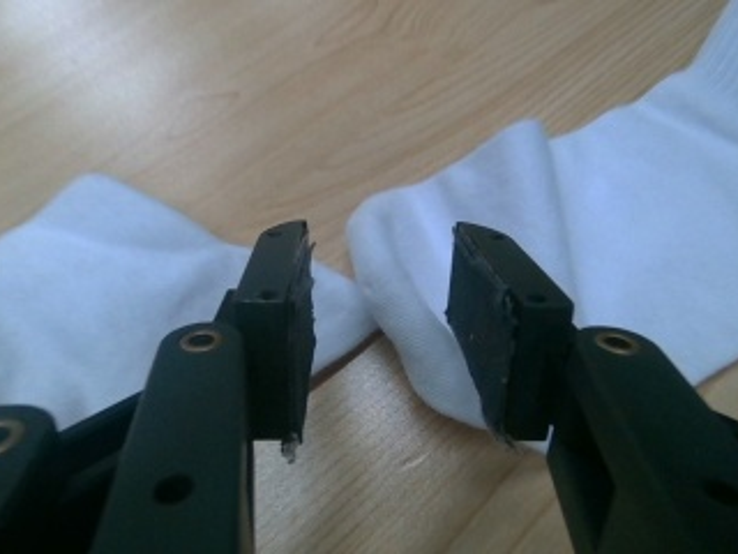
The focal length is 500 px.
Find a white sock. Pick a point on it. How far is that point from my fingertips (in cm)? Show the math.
Where the fingertips would meet: at (370, 255), depth ≈ 10.8 cm
White sock: at (669, 208), depth ≈ 15.0 cm
Ahead = object depth − fingertip depth = 15.0 − 10.8 = 4.2 cm
Right of the fingertips ≈ 9.2 cm
Down from the fingertips ≈ -1.6 cm
Straight-line distance = √(ahead² + right² + down²) = √(4.2² + 9.2² + (-1.6)²) = 10.2 cm
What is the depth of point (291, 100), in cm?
18.2
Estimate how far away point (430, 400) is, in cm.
12.4
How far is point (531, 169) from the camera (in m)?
0.130
